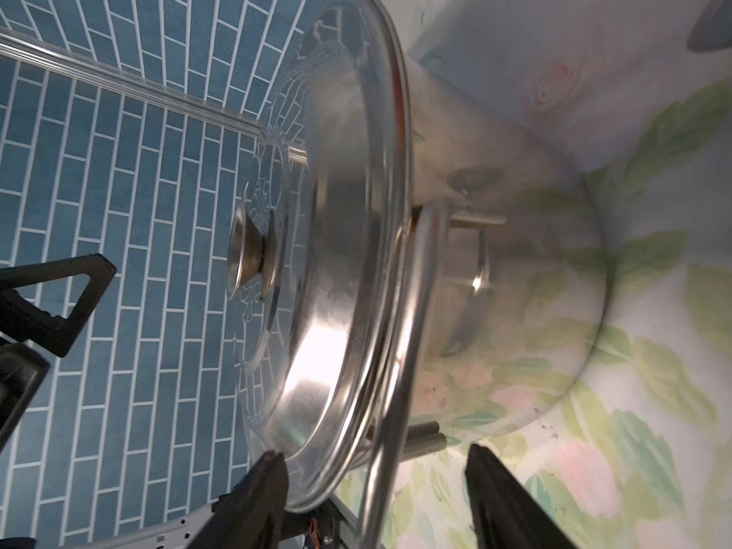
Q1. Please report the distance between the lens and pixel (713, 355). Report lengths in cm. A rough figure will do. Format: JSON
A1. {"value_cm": 15}

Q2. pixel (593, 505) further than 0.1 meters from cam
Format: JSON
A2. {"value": true}

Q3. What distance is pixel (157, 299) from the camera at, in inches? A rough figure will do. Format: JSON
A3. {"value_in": 27}

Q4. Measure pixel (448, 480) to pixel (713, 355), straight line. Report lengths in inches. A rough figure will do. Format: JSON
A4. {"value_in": 8}

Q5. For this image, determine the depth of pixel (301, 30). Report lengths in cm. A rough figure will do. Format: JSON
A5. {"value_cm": 58}

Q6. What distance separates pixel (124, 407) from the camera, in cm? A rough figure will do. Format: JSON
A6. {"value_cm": 64}

